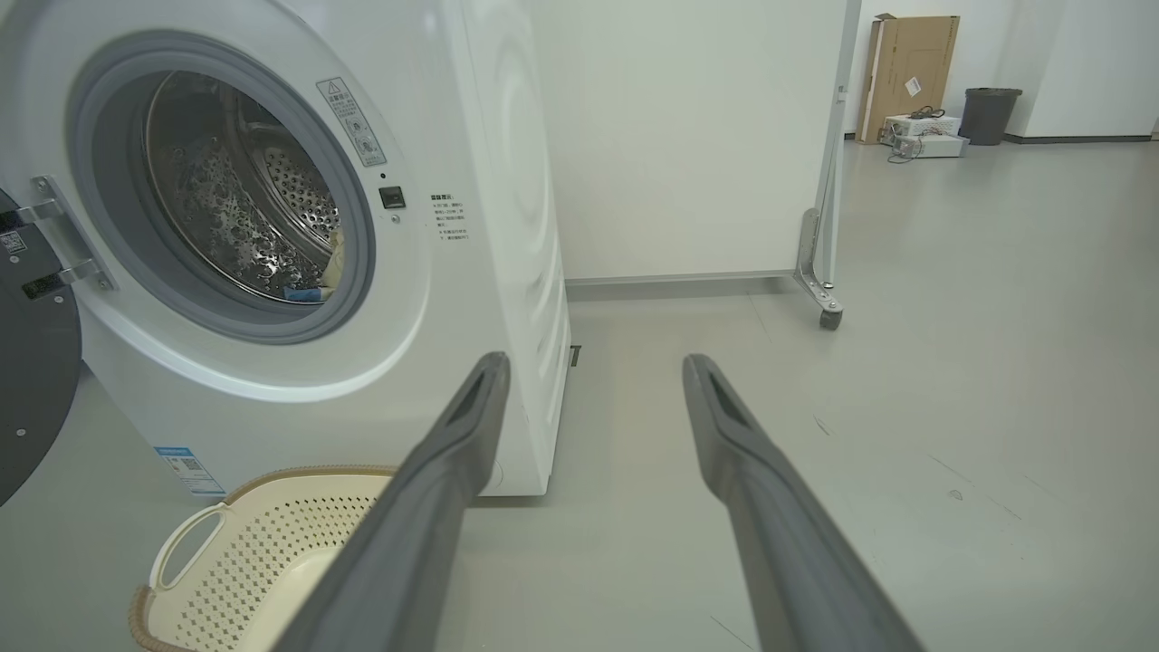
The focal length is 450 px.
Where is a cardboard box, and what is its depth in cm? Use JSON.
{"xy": [911, 42], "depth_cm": 228.6}
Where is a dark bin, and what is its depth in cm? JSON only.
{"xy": [988, 111], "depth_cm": 220.3}
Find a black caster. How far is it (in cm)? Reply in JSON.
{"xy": [830, 318], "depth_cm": 94.0}
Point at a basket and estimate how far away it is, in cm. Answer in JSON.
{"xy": [223, 609], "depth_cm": 47.8}
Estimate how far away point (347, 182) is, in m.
0.41
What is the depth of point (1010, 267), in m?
1.12
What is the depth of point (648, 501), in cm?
62.6
